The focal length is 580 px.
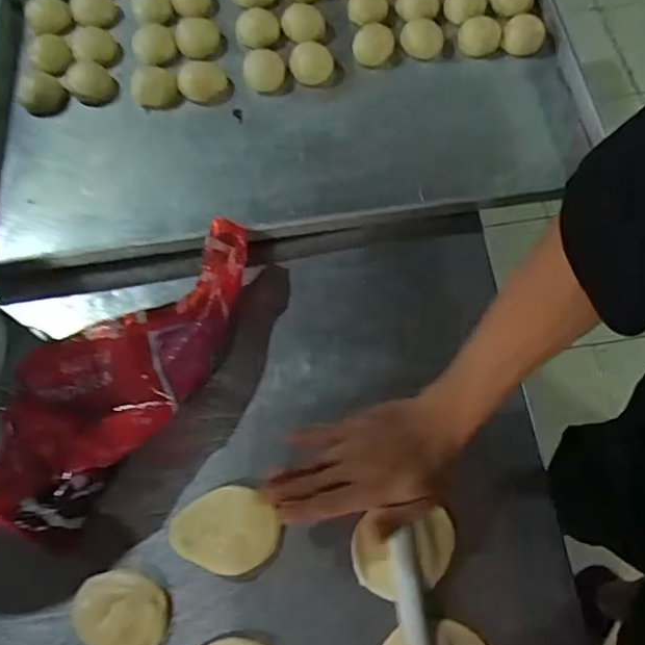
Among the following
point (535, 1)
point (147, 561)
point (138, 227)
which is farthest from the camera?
point (535, 1)

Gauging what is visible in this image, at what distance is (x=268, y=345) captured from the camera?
59.4 cm

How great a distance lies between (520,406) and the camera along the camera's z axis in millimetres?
509

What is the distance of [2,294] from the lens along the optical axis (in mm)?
649

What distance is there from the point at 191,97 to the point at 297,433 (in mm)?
458

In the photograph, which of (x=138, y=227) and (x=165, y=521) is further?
(x=138, y=227)

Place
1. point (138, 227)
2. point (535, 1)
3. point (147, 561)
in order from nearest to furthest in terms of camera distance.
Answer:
point (147, 561) < point (138, 227) < point (535, 1)

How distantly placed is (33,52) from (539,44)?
642 mm

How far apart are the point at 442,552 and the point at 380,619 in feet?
0.256

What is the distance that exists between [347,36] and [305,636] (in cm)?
69.0

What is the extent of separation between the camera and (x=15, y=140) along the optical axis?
73.7 centimetres

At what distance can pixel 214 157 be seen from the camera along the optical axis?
0.700 meters

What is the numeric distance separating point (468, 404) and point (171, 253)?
37.8cm

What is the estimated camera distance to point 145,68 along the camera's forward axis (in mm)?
739

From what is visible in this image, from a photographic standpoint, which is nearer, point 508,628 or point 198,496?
point 508,628

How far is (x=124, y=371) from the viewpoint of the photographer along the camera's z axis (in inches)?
21.22

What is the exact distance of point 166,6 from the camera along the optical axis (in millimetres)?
809

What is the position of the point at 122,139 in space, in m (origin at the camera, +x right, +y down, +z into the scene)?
(-0.231, -0.212, 0.713)

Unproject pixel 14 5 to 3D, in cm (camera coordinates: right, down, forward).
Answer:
(-41.2, -42.4, 84.4)

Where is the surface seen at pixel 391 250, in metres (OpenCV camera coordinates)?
(0.074, -0.075, 0.613)

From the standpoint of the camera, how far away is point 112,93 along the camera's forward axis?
753 mm

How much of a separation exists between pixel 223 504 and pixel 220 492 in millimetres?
12

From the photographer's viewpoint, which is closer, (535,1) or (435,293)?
(435,293)
